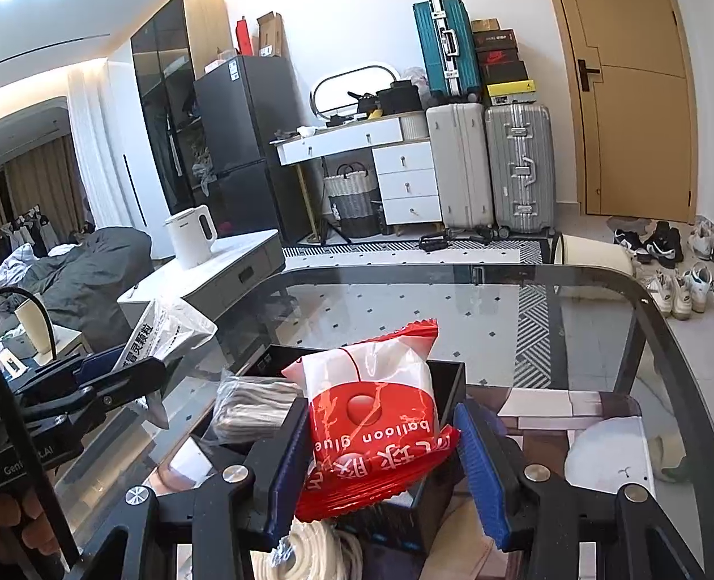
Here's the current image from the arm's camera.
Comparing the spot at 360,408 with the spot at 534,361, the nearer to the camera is the spot at 360,408.
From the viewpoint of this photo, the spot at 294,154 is 82.3 inches away.
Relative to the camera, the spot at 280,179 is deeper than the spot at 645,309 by 75.9 inches.
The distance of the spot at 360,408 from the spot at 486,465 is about 1.8 inches.
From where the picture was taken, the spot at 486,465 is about 2.9 inches away.
